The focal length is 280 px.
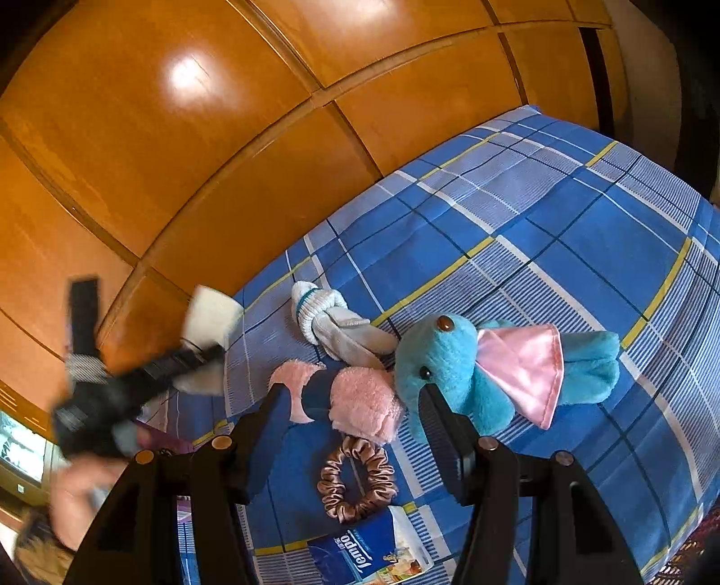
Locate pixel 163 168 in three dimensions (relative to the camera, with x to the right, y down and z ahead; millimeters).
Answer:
(-266, -204, 280)

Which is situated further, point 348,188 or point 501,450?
point 348,188

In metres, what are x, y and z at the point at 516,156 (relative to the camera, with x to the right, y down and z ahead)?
(0.207, -0.201, 0.264)

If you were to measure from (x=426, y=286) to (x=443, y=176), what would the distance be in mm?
176

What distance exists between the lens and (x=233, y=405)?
0.960ft

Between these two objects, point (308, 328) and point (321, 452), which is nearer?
point (321, 452)

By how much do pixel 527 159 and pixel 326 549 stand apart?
0.435 m

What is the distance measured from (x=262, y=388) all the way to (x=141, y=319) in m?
0.336

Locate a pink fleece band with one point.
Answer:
(360, 401)

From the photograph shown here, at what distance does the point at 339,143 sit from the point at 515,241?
283 millimetres

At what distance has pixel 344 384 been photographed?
0.632ft

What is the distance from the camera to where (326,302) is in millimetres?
241

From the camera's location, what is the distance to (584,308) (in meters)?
0.154

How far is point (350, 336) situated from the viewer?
22.5 cm

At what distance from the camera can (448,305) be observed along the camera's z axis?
0.732 ft

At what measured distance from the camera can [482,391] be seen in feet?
0.436

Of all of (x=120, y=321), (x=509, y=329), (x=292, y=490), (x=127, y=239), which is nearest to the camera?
(x=509, y=329)

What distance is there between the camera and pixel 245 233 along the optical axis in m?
0.397
